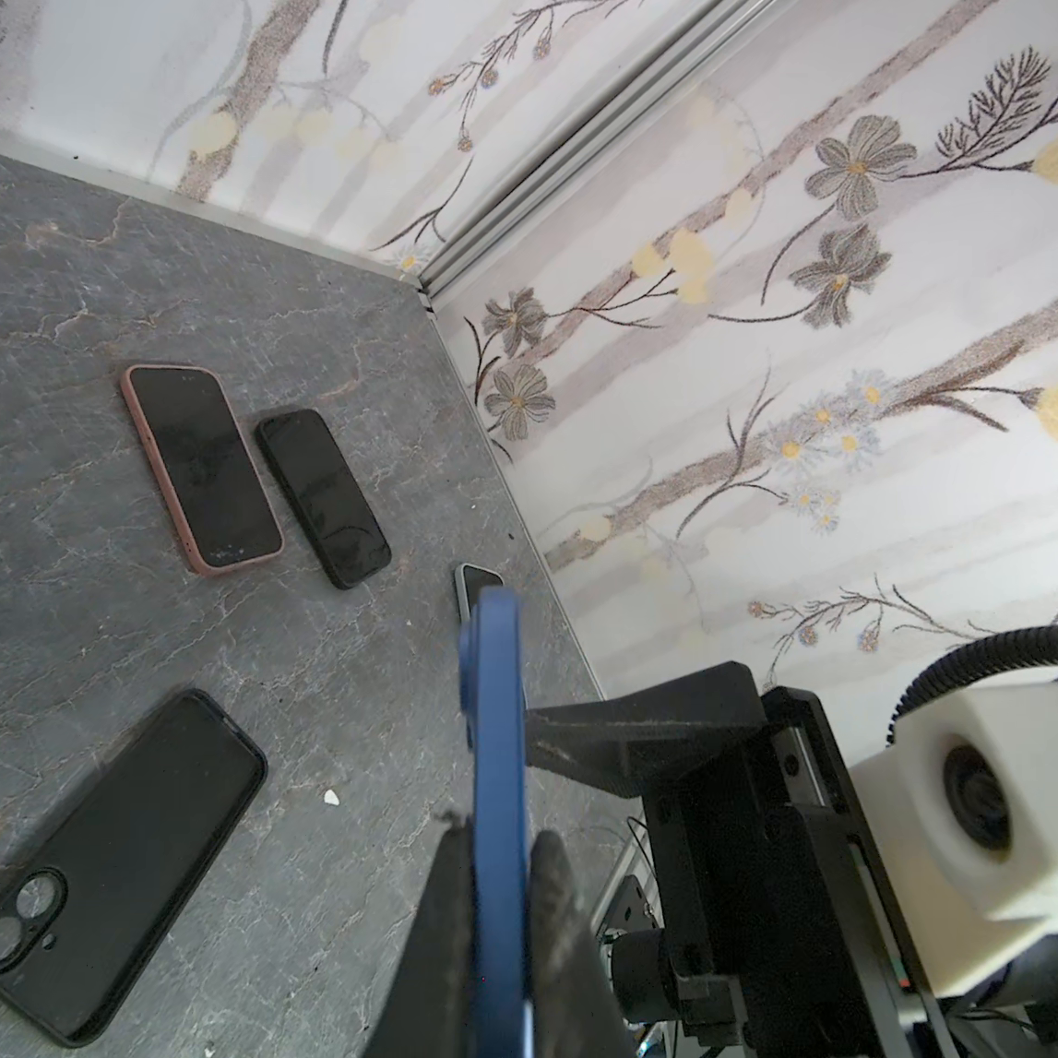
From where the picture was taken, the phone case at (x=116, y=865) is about 313 mm away.
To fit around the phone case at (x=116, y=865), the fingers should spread 81 mm.
